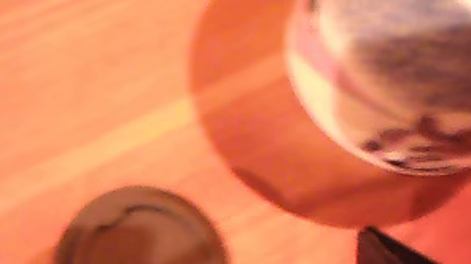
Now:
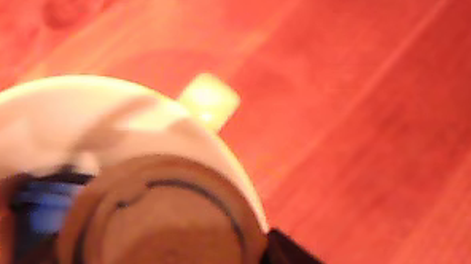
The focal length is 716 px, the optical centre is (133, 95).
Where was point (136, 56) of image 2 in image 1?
out of view
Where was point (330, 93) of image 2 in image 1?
out of view
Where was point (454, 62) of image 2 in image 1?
out of view
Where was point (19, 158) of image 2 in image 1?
out of view
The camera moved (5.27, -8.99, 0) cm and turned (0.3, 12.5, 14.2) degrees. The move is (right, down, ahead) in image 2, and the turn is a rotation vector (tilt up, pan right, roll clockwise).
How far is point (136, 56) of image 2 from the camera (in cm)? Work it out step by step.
Same point in image 1: out of view, so can't triangulate
Estimated depth ≈ 27.3 cm
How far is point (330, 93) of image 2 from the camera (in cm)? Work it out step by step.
Same point in image 1: out of view, so can't triangulate
Estimated depth ≈ 28.5 cm
